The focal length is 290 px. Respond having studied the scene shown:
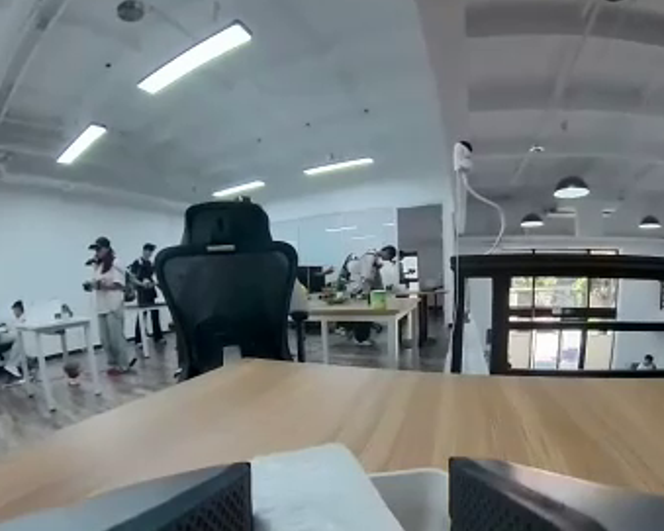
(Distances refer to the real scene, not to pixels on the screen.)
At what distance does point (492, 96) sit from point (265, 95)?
3181mm

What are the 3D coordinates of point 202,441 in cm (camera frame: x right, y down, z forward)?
(-16.2, 20.8, 30.7)

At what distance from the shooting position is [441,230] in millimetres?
5481

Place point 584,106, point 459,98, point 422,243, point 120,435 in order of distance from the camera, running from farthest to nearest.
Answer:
1. point 422,243
2. point 584,106
3. point 459,98
4. point 120,435

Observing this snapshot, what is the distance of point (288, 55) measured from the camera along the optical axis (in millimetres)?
3292

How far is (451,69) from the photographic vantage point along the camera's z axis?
152.2 centimetres

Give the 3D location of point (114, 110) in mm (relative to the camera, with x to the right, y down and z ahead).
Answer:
(-3171, -2364, 3740)

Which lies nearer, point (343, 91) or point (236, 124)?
point (343, 91)

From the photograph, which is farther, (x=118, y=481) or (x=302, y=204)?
(x=302, y=204)

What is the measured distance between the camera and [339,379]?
511 millimetres

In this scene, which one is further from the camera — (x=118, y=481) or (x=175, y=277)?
(x=175, y=277)

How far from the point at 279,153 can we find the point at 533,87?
4.538 metres

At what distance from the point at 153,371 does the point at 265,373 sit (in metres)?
3.305

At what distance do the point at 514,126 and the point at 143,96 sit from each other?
540.4 cm

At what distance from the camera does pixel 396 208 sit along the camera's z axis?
5.646 meters

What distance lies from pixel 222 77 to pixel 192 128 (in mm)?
1459

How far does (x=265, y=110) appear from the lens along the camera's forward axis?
4492mm

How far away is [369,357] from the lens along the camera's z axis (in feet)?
11.728

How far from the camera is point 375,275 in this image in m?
4.040

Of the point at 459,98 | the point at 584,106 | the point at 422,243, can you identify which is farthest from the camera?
the point at 422,243

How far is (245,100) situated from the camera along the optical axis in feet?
13.680

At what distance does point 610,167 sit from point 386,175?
14.236 ft

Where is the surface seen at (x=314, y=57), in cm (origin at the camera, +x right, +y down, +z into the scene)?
(-24.3, -252.6, 334.1)
